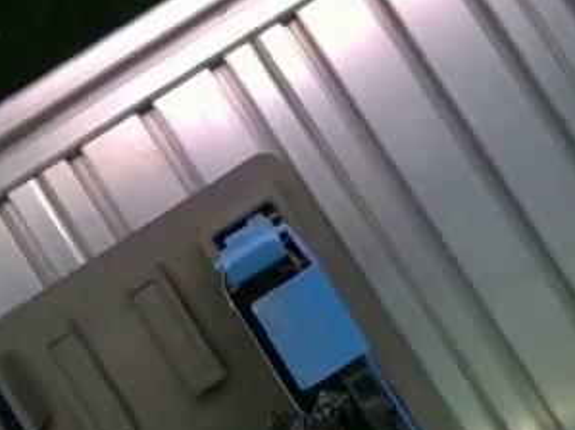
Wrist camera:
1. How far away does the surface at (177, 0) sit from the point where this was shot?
I'd say 34.7 cm.
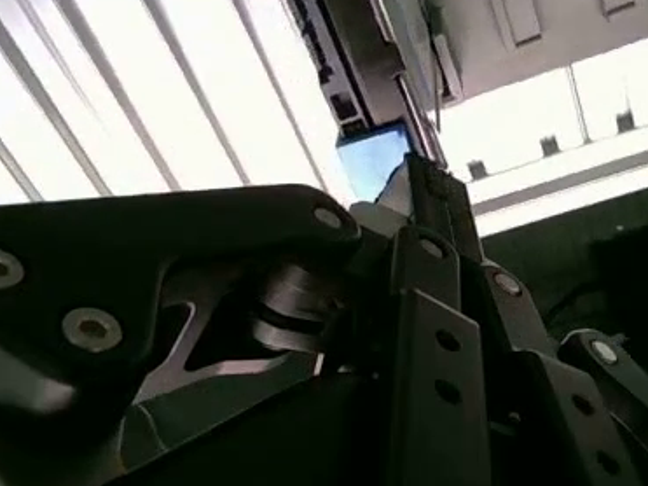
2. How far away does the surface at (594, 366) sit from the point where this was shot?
I'd say 11.1 cm.
